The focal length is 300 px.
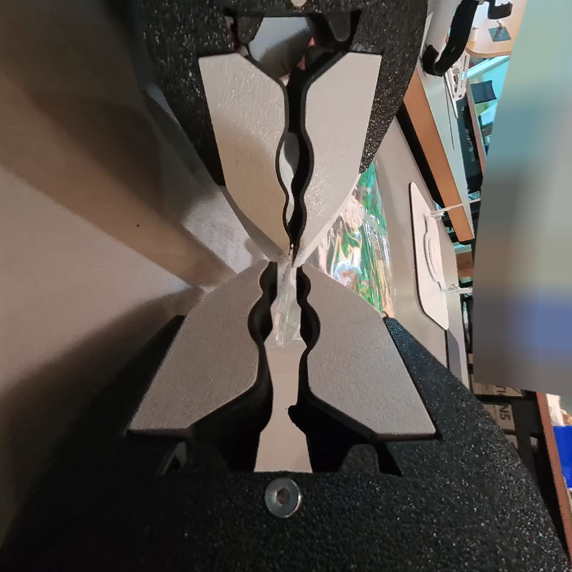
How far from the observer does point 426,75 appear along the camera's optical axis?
0.517m

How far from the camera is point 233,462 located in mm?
137

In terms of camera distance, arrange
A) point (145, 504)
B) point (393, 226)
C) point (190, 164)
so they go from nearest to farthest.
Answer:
point (145, 504) < point (190, 164) < point (393, 226)

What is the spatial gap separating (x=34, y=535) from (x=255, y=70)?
0.126 m

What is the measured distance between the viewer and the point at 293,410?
0.175m

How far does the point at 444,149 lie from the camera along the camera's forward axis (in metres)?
0.543

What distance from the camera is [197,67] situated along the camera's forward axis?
0.096 meters

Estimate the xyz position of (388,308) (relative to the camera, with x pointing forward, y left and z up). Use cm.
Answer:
(31.1, -10.6, -2.3)

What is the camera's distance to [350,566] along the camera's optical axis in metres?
0.042

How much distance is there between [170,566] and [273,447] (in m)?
0.126

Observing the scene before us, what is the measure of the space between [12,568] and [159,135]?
144 millimetres

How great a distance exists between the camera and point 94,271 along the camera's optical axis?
0.348ft

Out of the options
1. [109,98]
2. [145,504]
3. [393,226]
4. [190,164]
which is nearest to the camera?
[145,504]

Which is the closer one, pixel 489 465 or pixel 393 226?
pixel 489 465

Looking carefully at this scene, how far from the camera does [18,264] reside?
0.090 metres

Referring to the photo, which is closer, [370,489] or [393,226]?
[370,489]

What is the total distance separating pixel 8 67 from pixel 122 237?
0.198 ft

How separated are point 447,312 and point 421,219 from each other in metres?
0.190

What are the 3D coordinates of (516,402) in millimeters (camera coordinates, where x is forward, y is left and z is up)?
(1421, -1092, -551)

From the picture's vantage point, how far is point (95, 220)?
0.109 m

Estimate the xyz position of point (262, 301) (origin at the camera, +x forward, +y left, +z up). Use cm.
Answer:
(10.1, 0.8, -0.5)

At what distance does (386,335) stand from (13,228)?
116mm

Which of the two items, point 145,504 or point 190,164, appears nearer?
point 145,504
